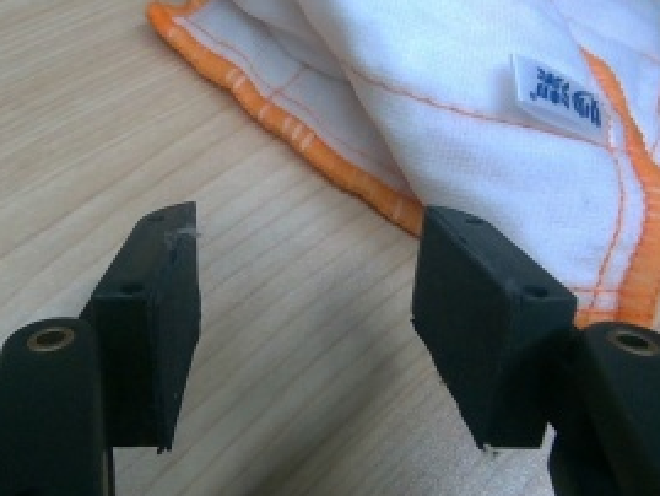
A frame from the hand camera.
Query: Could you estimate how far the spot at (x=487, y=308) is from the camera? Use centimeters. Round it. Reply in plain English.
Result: Looks like 8 centimetres.
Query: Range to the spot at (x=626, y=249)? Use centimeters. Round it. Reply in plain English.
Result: The depth is 12 centimetres.
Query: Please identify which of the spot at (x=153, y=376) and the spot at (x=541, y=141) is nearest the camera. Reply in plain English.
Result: Looks like the spot at (x=153, y=376).
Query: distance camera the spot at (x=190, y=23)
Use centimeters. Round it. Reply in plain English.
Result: The spot at (x=190, y=23) sits about 15 centimetres away.
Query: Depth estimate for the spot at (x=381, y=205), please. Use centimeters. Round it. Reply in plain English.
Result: About 13 centimetres.
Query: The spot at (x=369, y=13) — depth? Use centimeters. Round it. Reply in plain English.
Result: 11 centimetres.
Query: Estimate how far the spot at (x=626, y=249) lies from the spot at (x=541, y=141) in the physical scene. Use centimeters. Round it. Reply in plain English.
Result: Roughly 3 centimetres.
